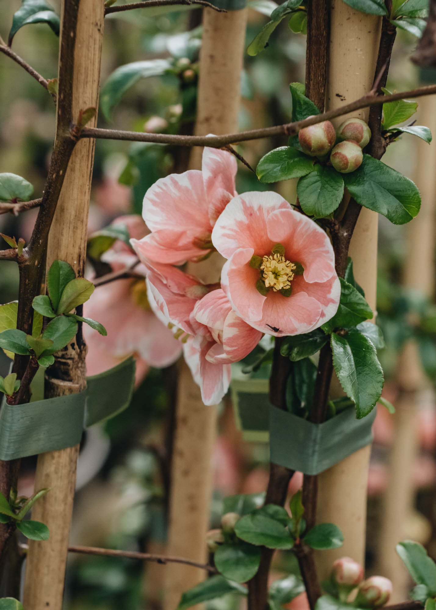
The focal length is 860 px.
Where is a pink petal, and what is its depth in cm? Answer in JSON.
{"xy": [218, 179], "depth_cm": 27.5}
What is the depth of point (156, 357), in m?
0.377
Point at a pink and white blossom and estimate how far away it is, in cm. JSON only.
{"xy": [278, 268], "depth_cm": 27.0}
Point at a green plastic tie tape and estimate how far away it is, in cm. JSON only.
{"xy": [315, 439], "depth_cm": 29.5}
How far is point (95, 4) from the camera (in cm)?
26.4
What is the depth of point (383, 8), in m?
0.266
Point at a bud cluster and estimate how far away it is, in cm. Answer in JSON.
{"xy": [340, 150], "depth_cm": 26.3}
